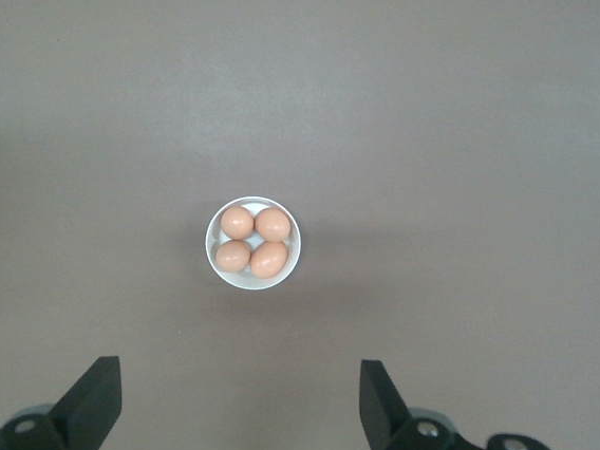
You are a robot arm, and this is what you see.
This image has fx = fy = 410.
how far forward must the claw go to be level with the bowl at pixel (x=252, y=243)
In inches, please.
14.8 inches
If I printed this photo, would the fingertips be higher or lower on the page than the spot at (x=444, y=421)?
higher
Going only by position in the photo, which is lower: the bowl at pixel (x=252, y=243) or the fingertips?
the fingertips
